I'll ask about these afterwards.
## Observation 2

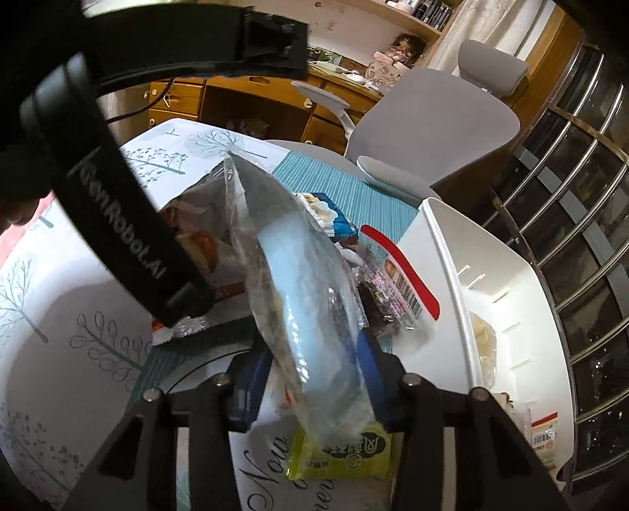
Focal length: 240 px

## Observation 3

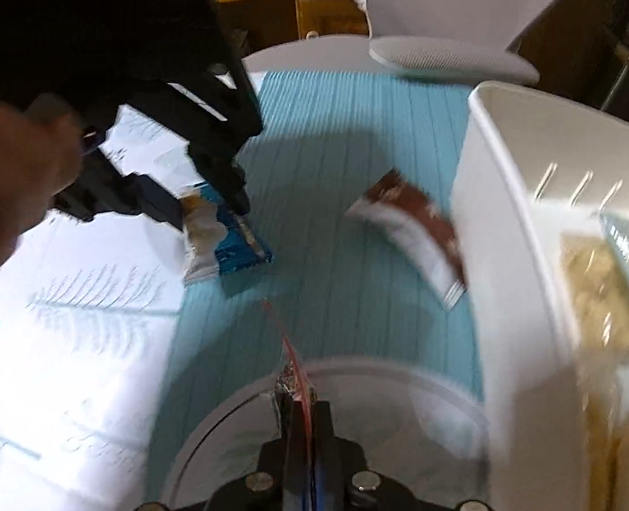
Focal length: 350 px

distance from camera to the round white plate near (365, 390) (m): 0.173
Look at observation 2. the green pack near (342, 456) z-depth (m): 0.120
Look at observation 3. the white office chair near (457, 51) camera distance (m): 0.342
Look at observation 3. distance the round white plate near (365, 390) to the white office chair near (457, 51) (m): 0.386
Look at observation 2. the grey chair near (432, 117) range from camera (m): 0.534
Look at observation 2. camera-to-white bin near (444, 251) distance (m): 0.154
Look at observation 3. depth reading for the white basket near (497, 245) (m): 0.150
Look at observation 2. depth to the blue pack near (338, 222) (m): 0.242
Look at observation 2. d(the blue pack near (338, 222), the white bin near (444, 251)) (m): 0.116
